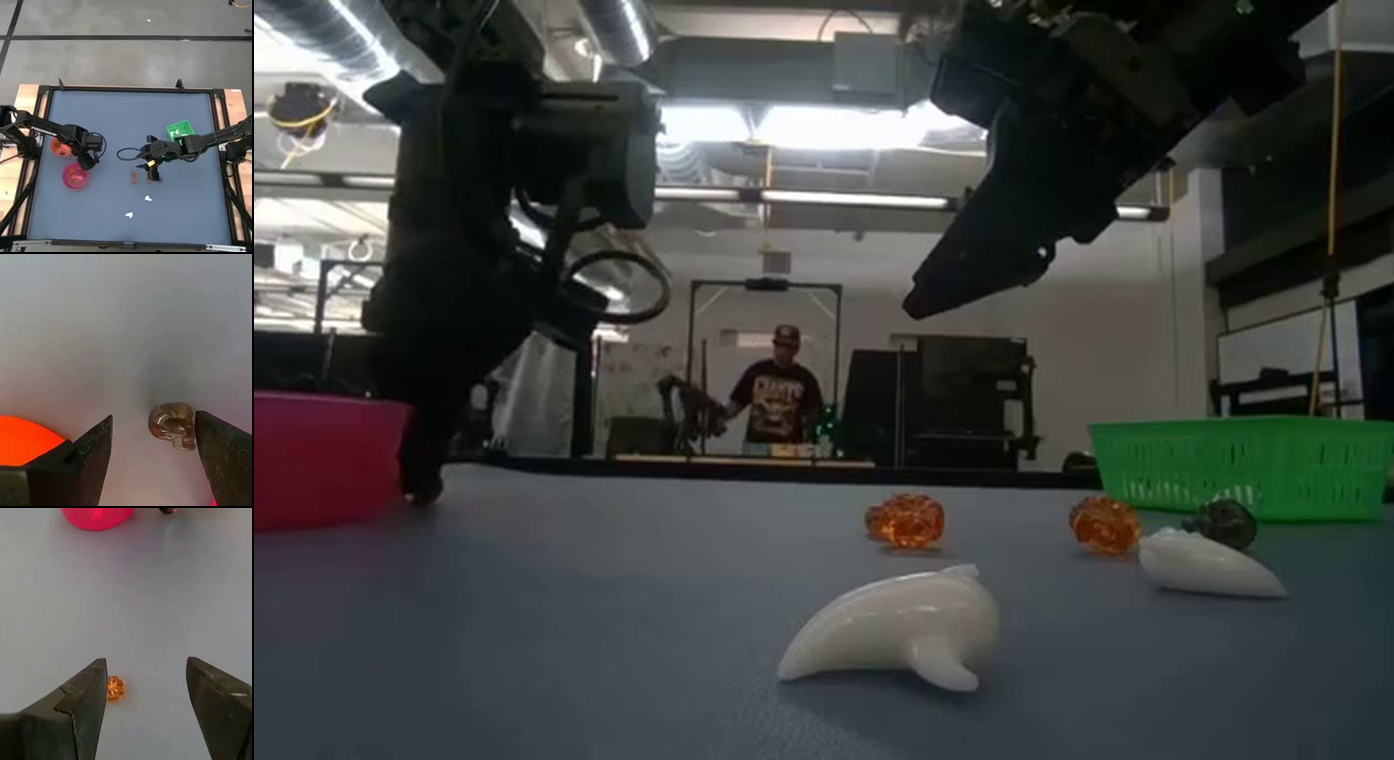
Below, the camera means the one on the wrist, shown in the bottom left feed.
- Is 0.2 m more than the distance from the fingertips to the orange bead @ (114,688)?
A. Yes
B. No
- A
